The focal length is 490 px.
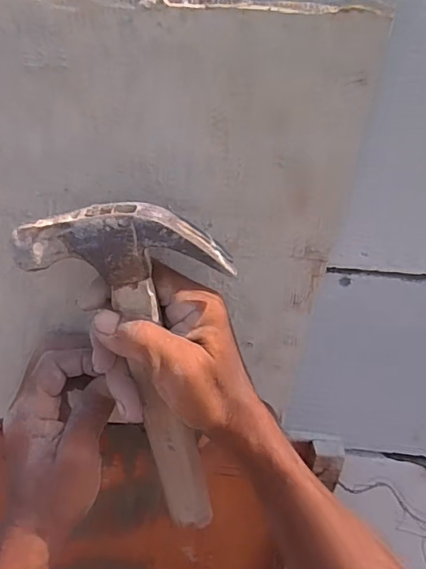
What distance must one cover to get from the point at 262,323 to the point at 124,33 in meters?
0.23

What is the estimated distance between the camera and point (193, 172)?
31.3 cm

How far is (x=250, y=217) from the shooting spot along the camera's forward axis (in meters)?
0.34

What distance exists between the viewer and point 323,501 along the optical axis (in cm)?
32.6

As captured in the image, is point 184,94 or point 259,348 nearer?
point 184,94

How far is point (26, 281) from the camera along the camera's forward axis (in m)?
0.36

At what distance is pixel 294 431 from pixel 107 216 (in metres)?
0.28

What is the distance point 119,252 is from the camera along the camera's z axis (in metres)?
0.29

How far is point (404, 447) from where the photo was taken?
1.581ft

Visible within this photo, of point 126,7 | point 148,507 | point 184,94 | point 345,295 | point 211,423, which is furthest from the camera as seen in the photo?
point 148,507

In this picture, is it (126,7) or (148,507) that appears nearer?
(126,7)

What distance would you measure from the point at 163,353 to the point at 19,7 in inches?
8.40

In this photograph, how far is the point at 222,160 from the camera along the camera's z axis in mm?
309

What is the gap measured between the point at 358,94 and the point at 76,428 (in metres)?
0.29

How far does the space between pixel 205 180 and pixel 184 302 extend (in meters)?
0.08

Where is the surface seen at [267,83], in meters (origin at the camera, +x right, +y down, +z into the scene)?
(0.031, -0.117, 0.284)

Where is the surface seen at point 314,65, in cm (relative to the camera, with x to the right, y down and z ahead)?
(5.7, -12.5, 27.9)

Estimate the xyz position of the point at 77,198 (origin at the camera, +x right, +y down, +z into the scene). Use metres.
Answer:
(-0.092, -0.058, 0.320)

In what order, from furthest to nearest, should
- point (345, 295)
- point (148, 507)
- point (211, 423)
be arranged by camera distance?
point (148, 507) > point (345, 295) > point (211, 423)

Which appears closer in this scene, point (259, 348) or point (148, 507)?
point (259, 348)

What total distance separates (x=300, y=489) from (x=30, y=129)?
0.930 feet

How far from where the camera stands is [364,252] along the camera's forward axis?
363mm

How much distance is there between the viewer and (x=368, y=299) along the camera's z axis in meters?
0.38
